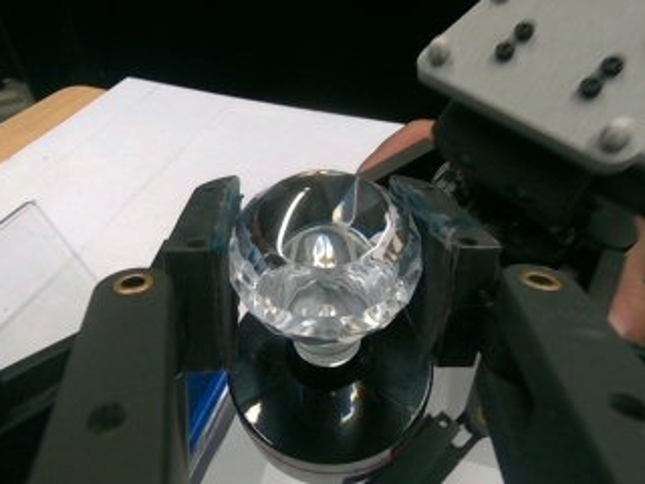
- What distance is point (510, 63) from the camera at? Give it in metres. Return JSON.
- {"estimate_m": 0.104}
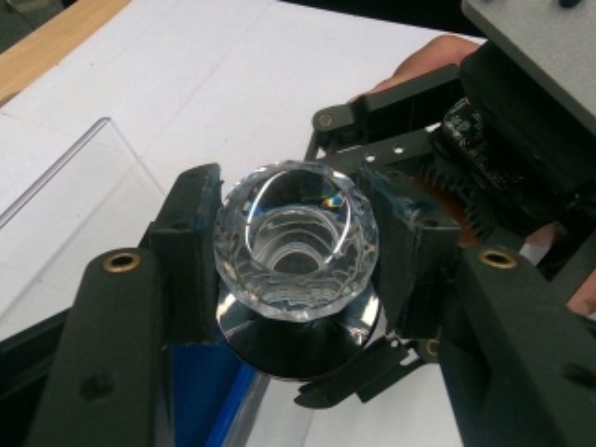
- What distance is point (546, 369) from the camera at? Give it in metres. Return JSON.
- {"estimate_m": 0.055}
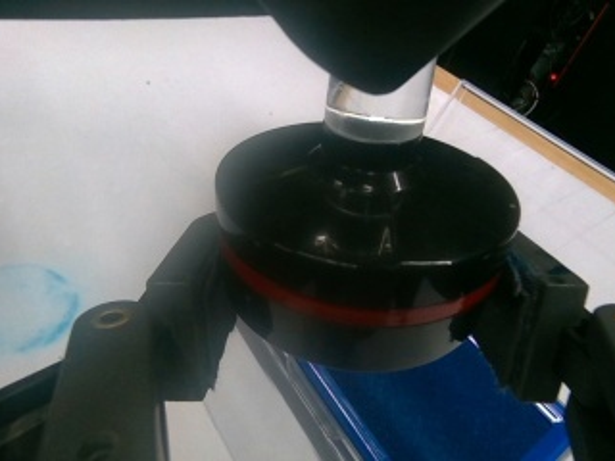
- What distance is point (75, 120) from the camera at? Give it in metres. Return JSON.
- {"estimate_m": 0.270}
